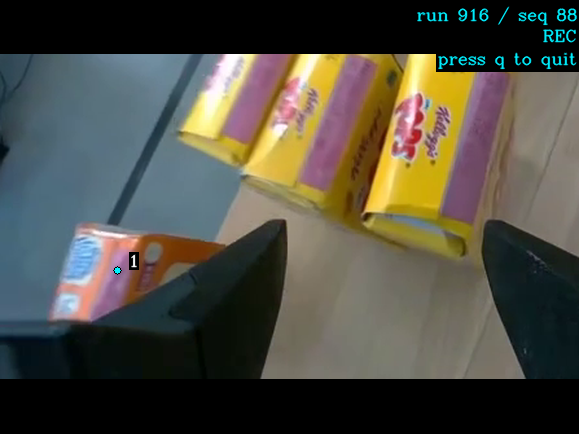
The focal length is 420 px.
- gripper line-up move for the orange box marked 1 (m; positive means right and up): (-0.116, -0.052)
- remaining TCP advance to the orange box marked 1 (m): 0.062
